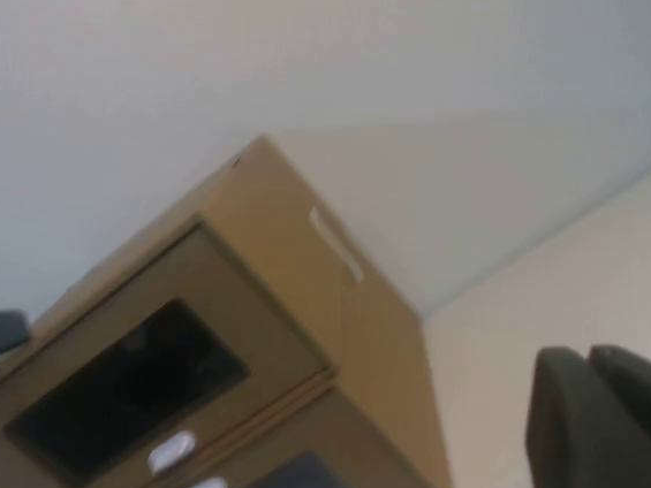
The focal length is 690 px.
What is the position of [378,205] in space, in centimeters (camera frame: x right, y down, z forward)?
(5.5, -4.0, 72.7)

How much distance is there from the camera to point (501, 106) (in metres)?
0.690

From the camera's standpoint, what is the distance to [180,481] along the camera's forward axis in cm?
49.4

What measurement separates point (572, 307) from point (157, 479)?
0.372m

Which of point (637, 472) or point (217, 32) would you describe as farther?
point (217, 32)

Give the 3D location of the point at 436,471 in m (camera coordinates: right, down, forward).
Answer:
(0.080, 0.166, 0.505)

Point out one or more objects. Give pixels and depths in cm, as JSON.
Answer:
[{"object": "slot handle", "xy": [335, 245], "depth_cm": 65.3}]

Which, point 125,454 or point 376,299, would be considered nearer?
point 125,454

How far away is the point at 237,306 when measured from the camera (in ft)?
1.420

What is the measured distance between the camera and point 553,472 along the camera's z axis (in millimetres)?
103

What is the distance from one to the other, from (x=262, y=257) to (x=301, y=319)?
0.049m

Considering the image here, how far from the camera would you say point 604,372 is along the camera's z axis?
0.102m

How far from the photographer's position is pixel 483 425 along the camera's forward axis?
0.554m

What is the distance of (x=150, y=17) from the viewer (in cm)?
63.9

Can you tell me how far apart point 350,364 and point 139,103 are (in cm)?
34.6

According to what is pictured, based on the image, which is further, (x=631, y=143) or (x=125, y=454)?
(x=631, y=143)

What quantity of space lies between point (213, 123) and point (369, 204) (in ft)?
0.583

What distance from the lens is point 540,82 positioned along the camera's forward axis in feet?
2.241
